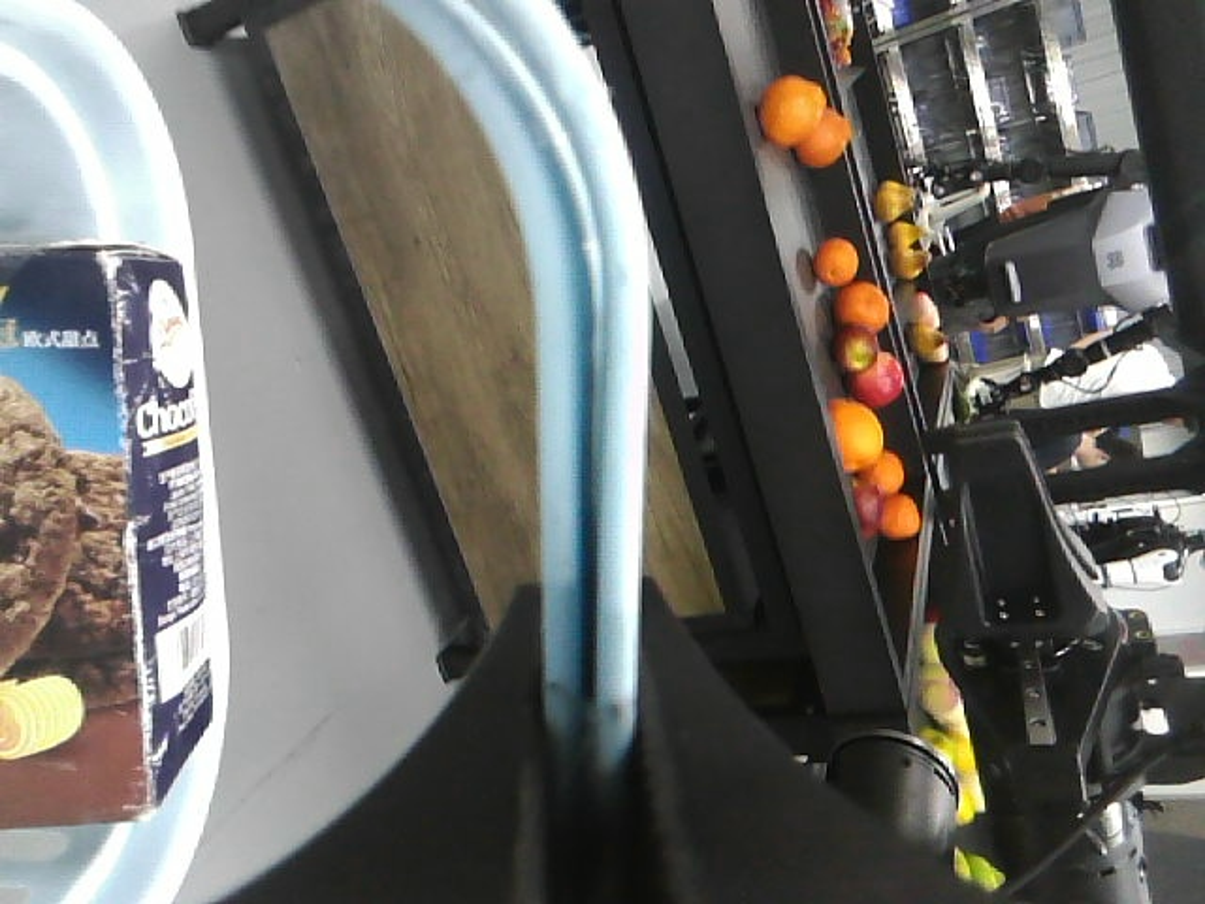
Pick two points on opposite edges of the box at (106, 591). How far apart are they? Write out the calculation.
Physical span ≈ 12.3 cm
Edge pixels: (106, 247), (106, 822)
Apparent span = 822 − 247 = 575 px
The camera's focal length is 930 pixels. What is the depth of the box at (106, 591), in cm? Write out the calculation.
Depth = focal length × physical span / apparent span = 930 × 12.3 / 575 = 19.9 cm
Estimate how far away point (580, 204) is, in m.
0.088
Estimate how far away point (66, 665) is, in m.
0.194
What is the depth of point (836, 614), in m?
1.199
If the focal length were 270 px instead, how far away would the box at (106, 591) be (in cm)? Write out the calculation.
Depth = focal length × physical span / apparent span = 270 × 12.3 / 575 = 5.8 cm
